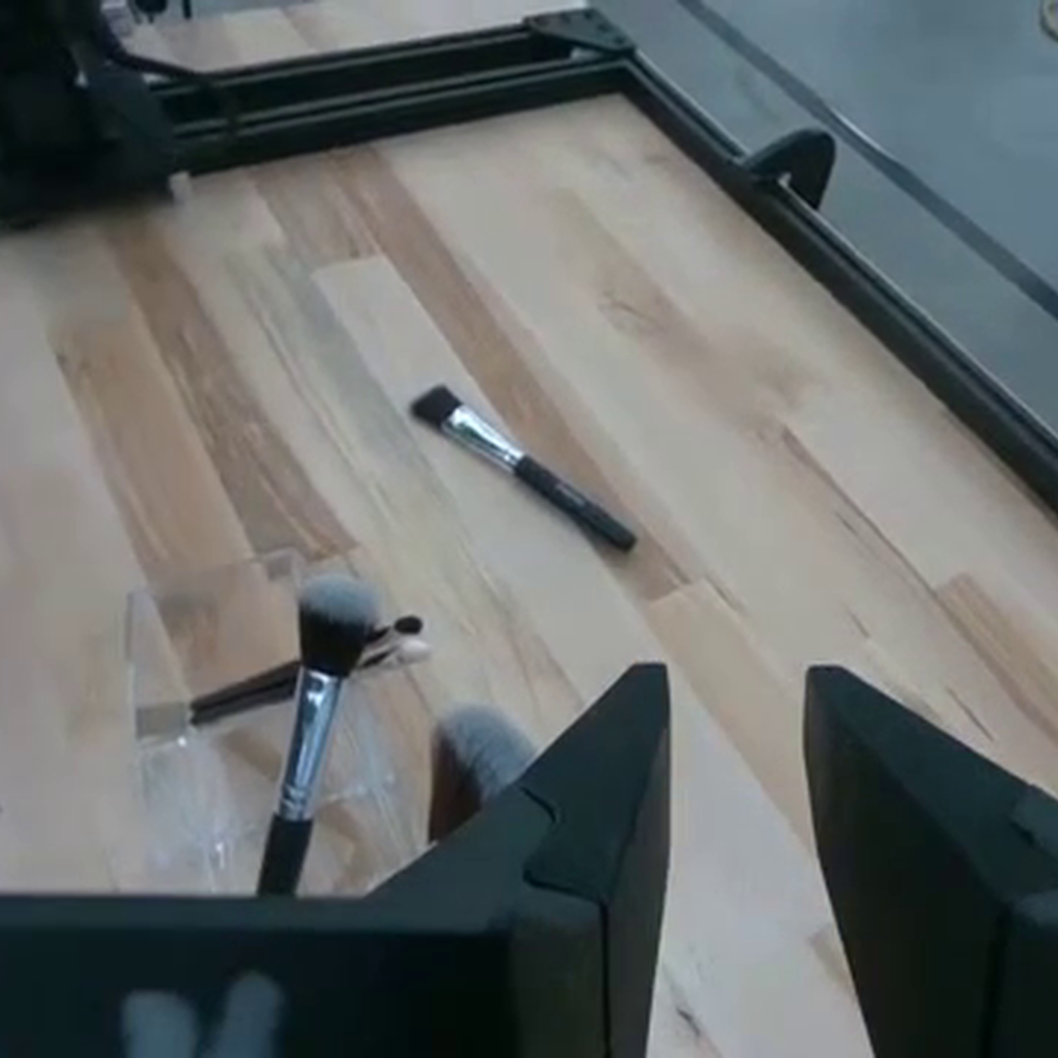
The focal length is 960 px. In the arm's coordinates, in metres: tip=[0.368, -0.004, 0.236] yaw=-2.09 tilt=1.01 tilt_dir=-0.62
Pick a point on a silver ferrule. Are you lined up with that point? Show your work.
Silver ferrule: at (321, 689)
Spot straight below the gripper: (559, 1048)
Error right in the image ≈ -0.077 m
Error up in the image ≈ 0.070 m
Image right, in the arm's axes = (cos(yaw), sin(yaw)) = (cos(-2.09), sin(-2.09)) = (-0.496, -0.868)
Image up, in the arm's axes = (-sin(yaw), cos(yaw)) = (0.868, -0.496)
Move = error right × image right + error up × image up = -0.077 × (-0.496, -0.868) + 0.070 × (0.868, -0.496) = (0.099, 0.032) m
New position = tip + move = (0.368, -0.004) + (0.099, 0.032) = (0.467, 0.028) m
Distance to move = √(0.099² + 0.032²) = 0.104 m
Lined up (within 0.02 m)? 0.104 ≥ 0.02, so no
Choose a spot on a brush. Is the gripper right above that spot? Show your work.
Brush: at (439, 407)
Spot straight below the gripper: (559, 1048)
Error right in the image ≈ -0.072 m
Error up in the image ≈ 0.270 m
Image right, in the arm's axes = (cos(yaw), sin(yaw)) = (cos(-2.09), sin(-2.09)) = (-0.496, -0.868)
Image up, in the arm's axes = (-sin(yaw), cos(yaw)) = (0.868, -0.496)
Move = error right × image right + error up × image up = -0.072 × (-0.496, -0.868) + 0.270 × (0.868, -0.496) = (0.270, -0.071) m
New position = tip + move = (0.368, -0.004) + (0.270, -0.071) = (0.638, -0.075) m
Distance to move = √(0.270² + (-0.071)²) = 0.279 m
Lined up (within 0.02 m)? 0.279 ≥ 0.02, so no
